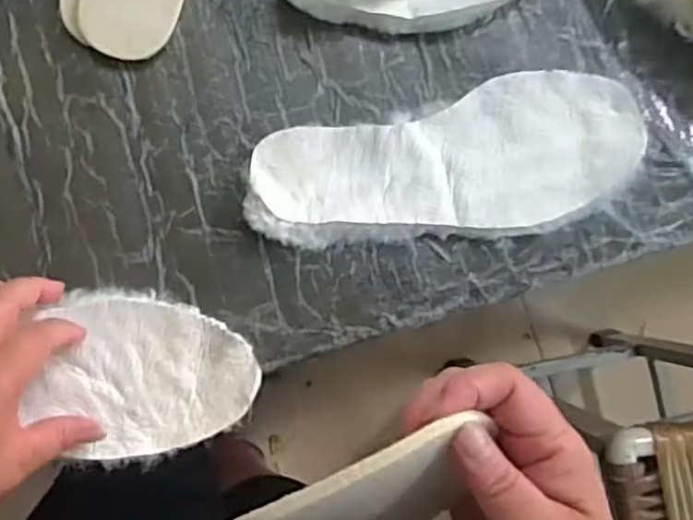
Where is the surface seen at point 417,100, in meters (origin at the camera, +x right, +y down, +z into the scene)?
(0.047, -0.112, 0.477)

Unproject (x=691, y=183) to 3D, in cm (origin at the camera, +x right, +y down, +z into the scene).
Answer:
(23.6, -5.6, 50.1)

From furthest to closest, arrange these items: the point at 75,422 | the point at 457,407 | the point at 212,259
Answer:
the point at 212,259 > the point at 75,422 > the point at 457,407

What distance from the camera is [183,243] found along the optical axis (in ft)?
1.484

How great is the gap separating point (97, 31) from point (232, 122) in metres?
0.106

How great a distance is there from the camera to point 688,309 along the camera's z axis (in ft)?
5.987

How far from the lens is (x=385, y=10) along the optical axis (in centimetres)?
45.8

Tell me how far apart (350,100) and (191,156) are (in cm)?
11.4

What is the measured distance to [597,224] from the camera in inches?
19.25

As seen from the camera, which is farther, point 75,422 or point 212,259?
point 212,259

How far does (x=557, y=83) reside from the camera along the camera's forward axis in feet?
1.545

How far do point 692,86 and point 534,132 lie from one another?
0.128m

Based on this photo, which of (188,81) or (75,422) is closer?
(75,422)

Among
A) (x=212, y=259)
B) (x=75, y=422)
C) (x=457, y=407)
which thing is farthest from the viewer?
(x=212, y=259)

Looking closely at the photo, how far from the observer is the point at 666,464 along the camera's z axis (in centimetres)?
70.3

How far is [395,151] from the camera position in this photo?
0.458 meters

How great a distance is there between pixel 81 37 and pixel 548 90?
1.019 ft

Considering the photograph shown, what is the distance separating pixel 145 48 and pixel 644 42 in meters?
0.345

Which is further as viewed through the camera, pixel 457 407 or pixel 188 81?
pixel 188 81

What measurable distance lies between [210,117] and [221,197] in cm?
5.5

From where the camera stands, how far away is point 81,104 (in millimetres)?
445

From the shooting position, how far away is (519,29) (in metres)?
0.490

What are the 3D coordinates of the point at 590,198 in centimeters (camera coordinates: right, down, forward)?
(15.7, -4.3, 46.9)
